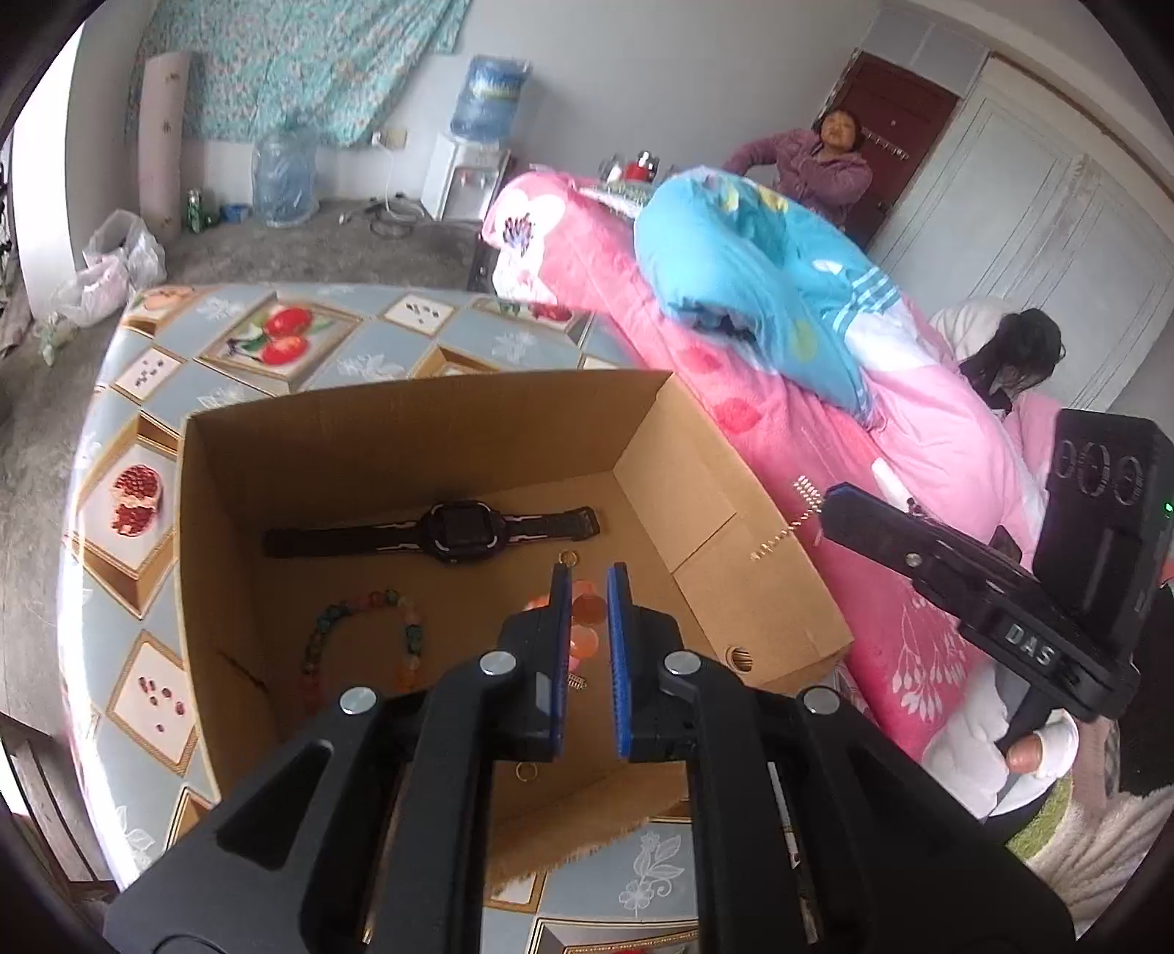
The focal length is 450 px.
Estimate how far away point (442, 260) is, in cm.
145.5
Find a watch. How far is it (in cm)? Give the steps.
Position in the image: (448, 529)
Opposite edges: (431, 506), (431, 558)
Span in the image = 558 - 506 = 52 px
Actual span: about 3.4 cm
Distance from the camera = focal length * actual span / span in the image = 450 * 3.4 / 52 = 29.4 cm
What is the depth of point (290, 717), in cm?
17.8
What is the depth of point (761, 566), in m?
0.264
